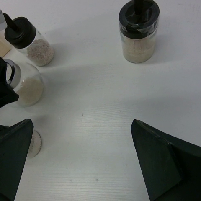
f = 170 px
Need the left-right offset of the jar at <29, 89> wrt the fingertips.
=> Estimate: 11.1 centimetres to the left.
Would the jar at <29, 89> remain out ahead of the end effector after it moves 40 centimetres forward? Yes or no?
=> no
